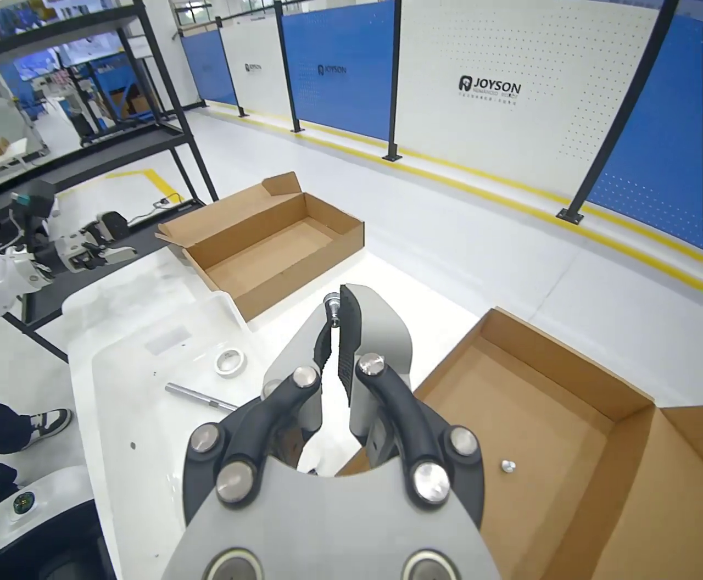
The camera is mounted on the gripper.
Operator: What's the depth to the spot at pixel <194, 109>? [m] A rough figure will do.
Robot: roughly 3.83 m
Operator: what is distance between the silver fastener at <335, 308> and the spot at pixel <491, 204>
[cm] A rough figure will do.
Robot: roughly 194 cm
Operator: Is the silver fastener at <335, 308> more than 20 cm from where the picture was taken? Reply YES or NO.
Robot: NO
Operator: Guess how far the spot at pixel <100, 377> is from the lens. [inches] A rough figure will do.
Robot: roughly 13 in
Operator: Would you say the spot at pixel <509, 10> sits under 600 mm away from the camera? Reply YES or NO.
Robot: NO
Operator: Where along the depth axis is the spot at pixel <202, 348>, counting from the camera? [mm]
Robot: roughly 429 mm
